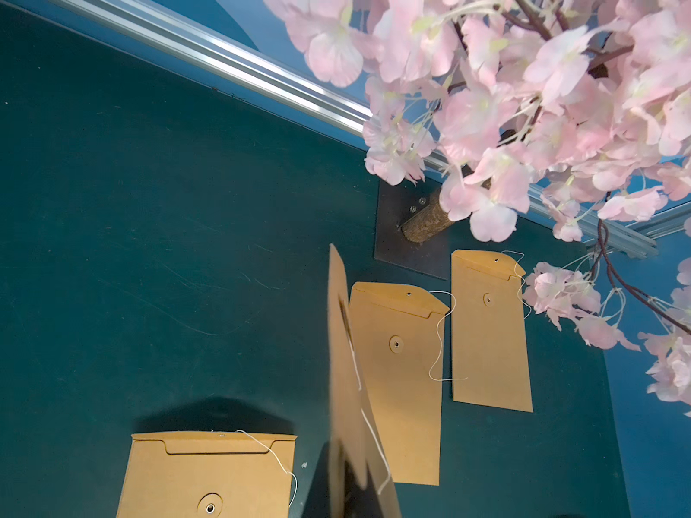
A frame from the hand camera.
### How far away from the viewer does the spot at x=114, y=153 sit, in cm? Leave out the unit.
35.8

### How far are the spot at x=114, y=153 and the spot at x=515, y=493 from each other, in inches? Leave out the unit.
28.0

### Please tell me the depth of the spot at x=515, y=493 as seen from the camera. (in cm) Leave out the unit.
42.5

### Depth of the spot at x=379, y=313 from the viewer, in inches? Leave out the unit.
16.7

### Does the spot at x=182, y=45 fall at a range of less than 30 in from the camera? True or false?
True

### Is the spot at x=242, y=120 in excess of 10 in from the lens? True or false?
True

